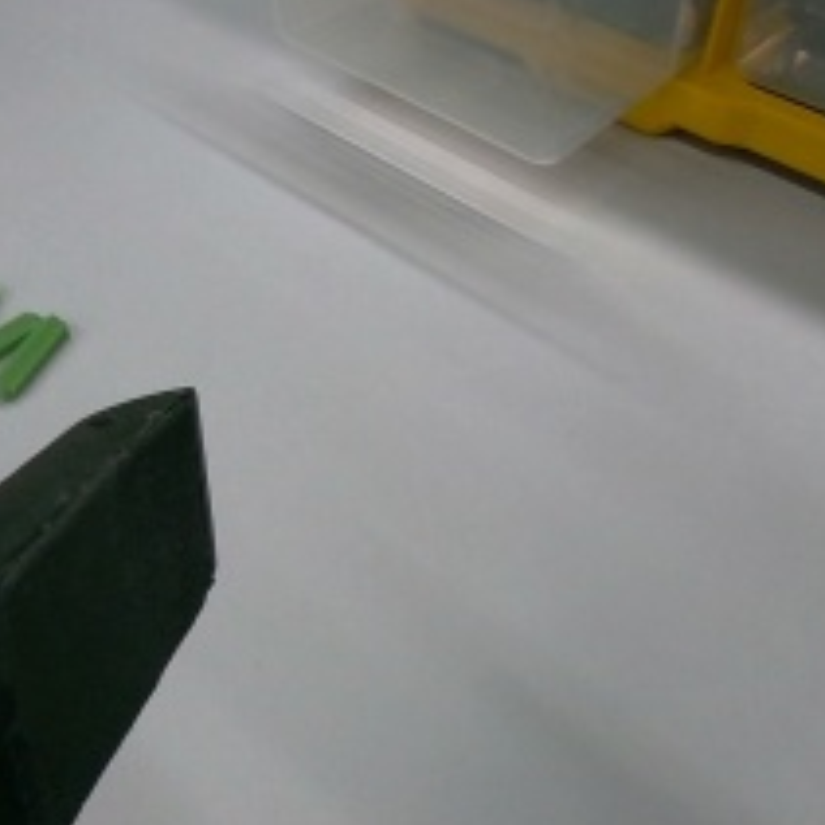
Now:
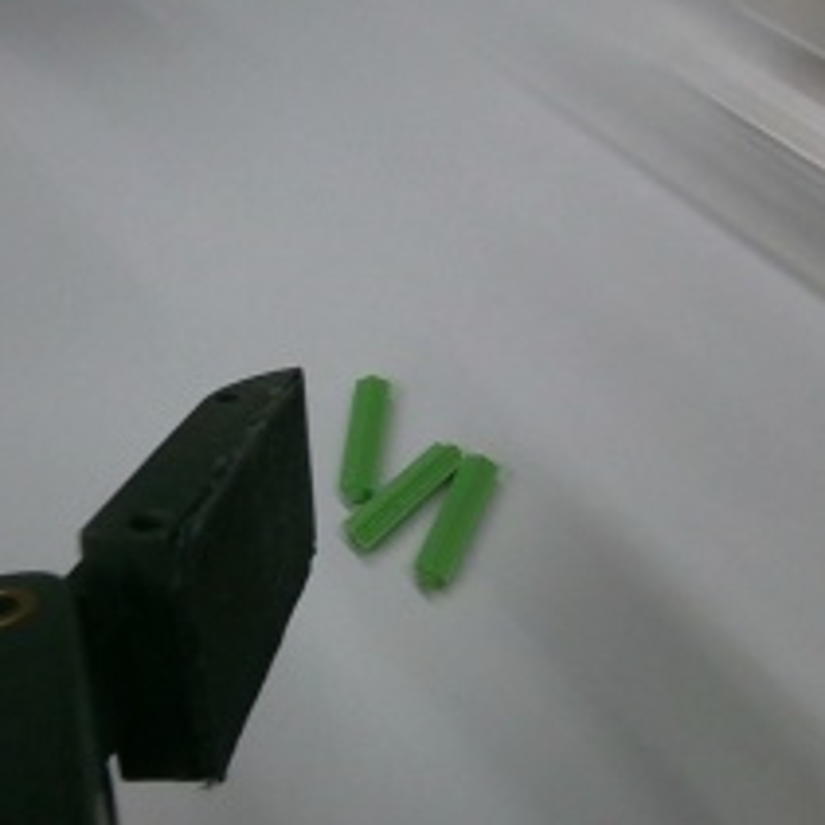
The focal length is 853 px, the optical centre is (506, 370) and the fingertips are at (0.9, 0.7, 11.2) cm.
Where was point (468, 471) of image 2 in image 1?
[40, 326]
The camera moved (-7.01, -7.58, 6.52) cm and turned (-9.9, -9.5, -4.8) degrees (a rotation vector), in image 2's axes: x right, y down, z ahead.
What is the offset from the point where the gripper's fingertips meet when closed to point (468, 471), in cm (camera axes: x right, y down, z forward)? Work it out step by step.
Match in image 1: (40, 326)
Lens distortion: small
Corrected for the turn = (40, 326) rotated by (9.9, 9.5, 4.8) degrees = (211, 152)
Parallax in y = 152 - 471 = -319 px
Pixels from centre = 152 - 370 = -218 px
Depth = (focal length * move down - pixels from centre * move ahead) / parallax = (853 * (-7.58) - (-218) * 6.52) / (-319) = (-6465.74 - (-1421.36)) / (-319) = -5044.38 / (-319) = 15.8 cm
Right of the camera = (x - centre x) * depth / focal length = (468 - 506) * 15.8 / 853 = -0.7 cm
Down from the camera = (y - centre y) * depth / focal length = (471 - 370) * 15.8 / 853 = 1.9 cm
From the fingertips = (right, down, depth) - fingertips = (-0.7, 1.9, 15.8) - (0.9, 0.7, 11.2) = (-1.6, 1.2, 4.6) cm
Between the fingers? no
